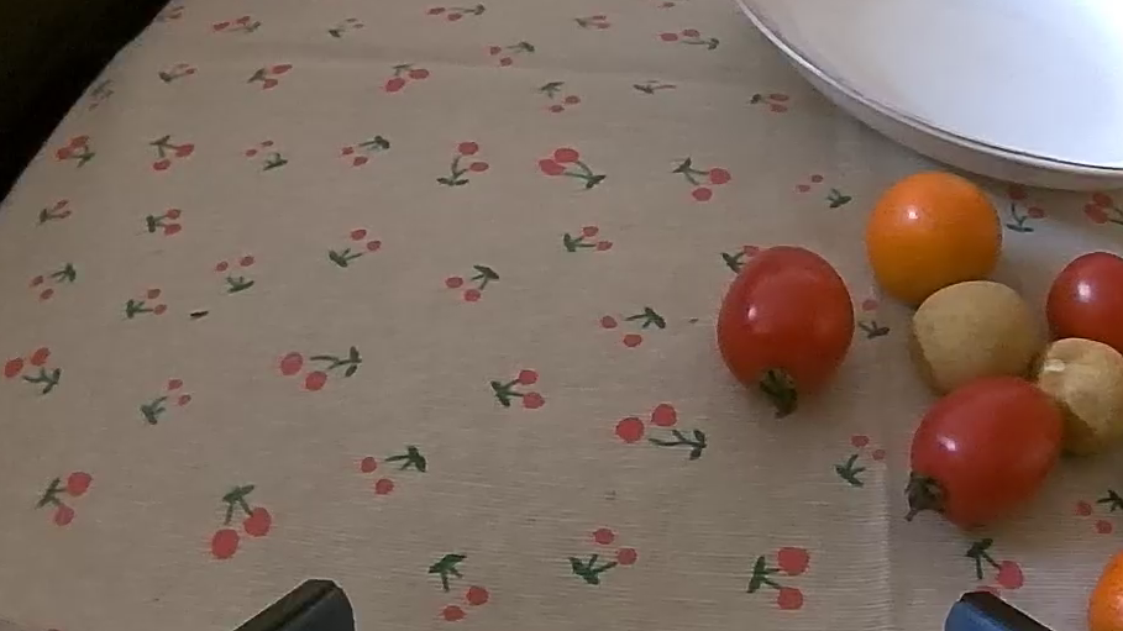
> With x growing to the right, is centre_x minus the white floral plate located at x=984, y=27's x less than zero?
Yes.
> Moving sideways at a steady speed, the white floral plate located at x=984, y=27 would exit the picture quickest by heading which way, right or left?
Right.
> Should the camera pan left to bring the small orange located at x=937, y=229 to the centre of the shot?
No.
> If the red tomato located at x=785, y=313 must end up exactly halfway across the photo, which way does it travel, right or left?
Left.
